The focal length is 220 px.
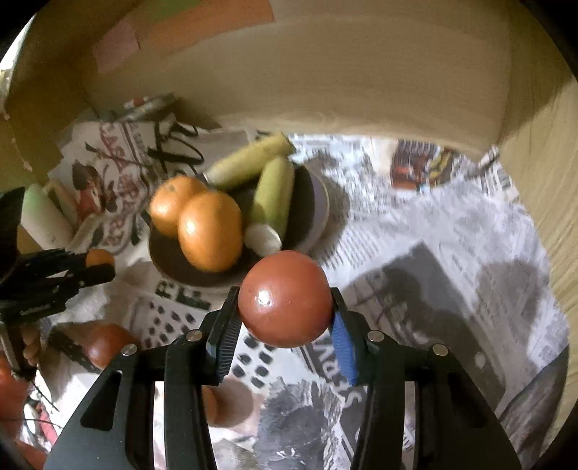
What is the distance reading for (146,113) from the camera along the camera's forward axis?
0.239 metres

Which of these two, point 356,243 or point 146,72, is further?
point 146,72

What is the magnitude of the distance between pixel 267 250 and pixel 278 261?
0.270 feet

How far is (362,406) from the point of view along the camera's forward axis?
0.352 ft

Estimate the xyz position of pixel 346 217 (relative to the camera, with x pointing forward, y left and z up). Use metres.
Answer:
(0.217, -0.064, 0.022)

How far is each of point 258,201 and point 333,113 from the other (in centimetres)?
18.0

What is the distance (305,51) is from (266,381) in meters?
0.338

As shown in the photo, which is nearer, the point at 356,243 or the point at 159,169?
the point at 356,243

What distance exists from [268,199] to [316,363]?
13.6cm

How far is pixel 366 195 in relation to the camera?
0.244 meters

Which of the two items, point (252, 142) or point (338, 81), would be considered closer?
point (338, 81)

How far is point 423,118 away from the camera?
8.64 inches

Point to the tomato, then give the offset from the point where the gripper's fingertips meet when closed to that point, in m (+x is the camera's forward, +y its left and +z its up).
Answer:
[285, 298], offset (-0.040, 0.000, 0.012)

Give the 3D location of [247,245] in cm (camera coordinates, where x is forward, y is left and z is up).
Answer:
(18.6, 3.0, -0.5)

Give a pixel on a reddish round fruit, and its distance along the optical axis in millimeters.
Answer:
(104, 343), 113 millimeters

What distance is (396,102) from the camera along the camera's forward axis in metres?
0.219

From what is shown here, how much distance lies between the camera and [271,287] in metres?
0.093

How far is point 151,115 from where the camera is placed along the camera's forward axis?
250mm

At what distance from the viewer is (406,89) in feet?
0.655
